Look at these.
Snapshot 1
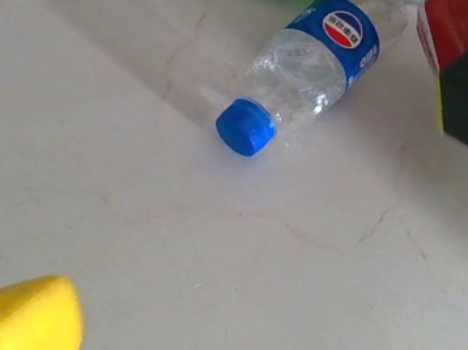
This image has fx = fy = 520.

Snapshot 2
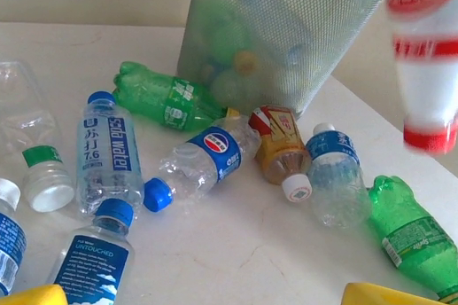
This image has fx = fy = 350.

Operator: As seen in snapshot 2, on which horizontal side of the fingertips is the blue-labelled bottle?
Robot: Left.
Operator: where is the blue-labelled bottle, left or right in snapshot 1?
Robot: Right.
